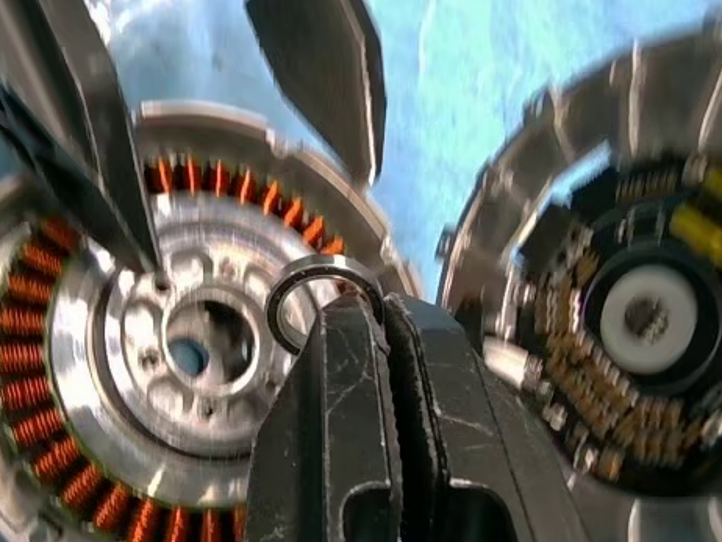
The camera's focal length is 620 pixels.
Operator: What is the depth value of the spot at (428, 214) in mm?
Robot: 202 mm
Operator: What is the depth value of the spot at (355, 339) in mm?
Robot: 79 mm
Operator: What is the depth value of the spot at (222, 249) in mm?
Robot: 124 mm
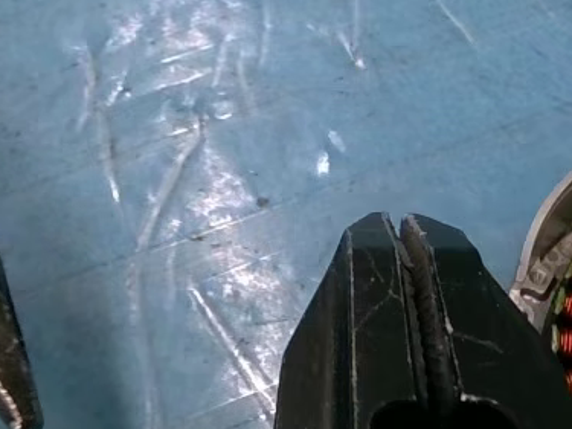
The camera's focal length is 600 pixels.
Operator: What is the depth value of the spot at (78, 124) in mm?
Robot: 170 mm
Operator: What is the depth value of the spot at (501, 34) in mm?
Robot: 172 mm
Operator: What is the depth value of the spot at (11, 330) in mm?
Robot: 86 mm
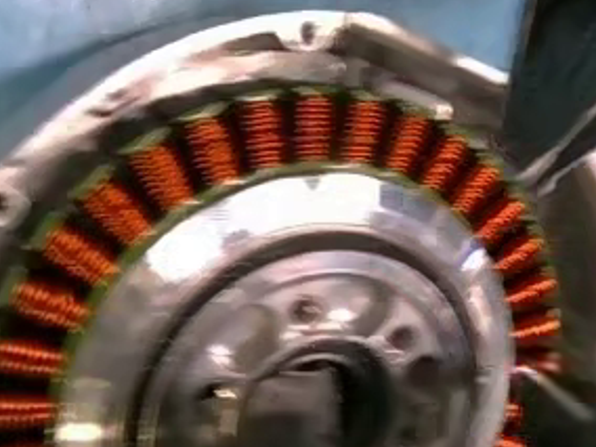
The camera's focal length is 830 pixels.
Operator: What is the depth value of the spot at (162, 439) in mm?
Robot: 95 mm
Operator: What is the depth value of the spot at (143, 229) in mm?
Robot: 91 mm
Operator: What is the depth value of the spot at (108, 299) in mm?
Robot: 91 mm
